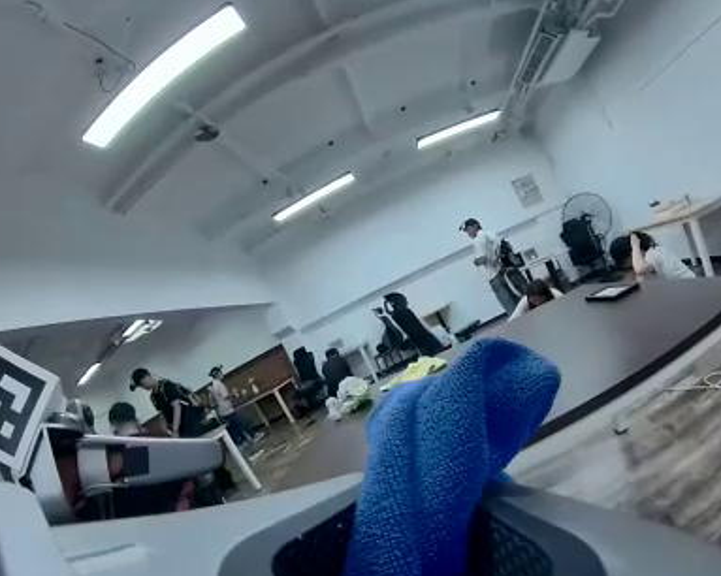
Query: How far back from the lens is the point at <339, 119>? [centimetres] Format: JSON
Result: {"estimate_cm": 349.9}
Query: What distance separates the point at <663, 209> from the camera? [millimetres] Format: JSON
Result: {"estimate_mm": 1748}
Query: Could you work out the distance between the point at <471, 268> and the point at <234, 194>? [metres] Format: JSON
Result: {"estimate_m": 3.818}
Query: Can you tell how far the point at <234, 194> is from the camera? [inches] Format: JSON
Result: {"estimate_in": 157.1}
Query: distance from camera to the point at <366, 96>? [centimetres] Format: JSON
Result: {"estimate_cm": 327.4}
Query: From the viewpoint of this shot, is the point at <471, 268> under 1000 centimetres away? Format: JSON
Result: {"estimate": true}
